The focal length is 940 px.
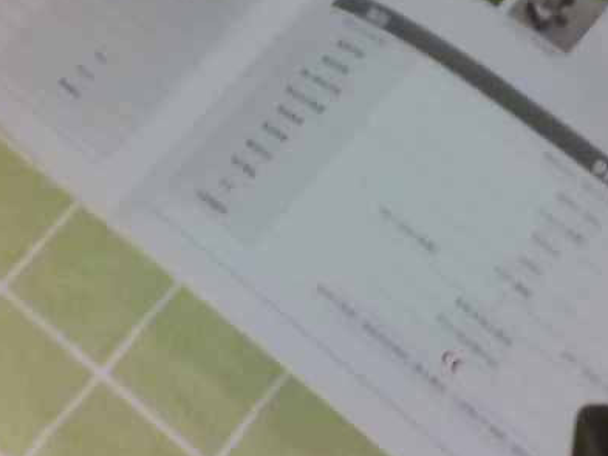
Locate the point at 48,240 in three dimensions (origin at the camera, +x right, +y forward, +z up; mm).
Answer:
(-89, 329, -4)

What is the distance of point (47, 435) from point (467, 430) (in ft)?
0.45

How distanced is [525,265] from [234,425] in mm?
106

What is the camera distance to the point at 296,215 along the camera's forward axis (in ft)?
1.03

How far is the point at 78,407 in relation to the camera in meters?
0.31

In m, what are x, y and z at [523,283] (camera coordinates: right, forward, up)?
(0.070, 0.298, -0.018)

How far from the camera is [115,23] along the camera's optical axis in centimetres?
34.9

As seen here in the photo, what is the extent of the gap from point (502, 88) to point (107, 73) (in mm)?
141

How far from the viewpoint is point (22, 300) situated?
1.066 feet

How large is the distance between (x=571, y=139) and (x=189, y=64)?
5.37 inches

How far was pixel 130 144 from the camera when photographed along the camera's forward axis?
1.095 feet

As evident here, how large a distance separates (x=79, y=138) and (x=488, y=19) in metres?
0.15

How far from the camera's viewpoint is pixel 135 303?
0.32 m

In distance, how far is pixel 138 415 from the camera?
30.8 centimetres

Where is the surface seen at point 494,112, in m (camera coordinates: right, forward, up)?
(0.064, 0.315, 0.039)

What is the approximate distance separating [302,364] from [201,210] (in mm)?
64

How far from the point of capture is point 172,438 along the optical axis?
0.997ft

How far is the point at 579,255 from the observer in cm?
29.8
